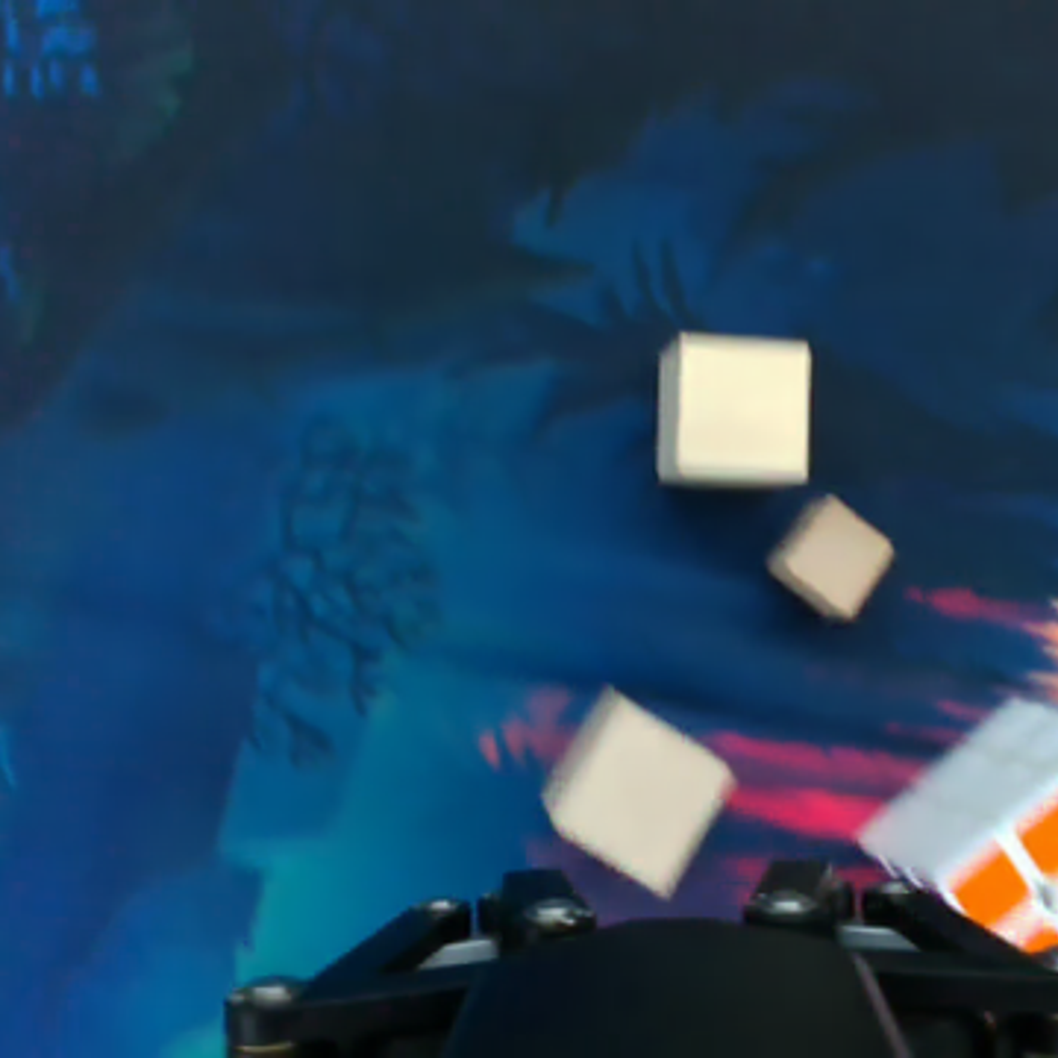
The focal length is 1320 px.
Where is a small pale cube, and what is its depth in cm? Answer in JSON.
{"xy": [639, 792], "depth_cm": 29.6}
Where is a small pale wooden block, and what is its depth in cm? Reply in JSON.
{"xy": [833, 556], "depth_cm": 31.6}
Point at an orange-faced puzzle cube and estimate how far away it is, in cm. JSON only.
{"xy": [1041, 833], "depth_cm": 28.5}
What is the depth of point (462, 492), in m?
0.319
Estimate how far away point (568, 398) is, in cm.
32.4
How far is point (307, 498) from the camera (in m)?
0.313
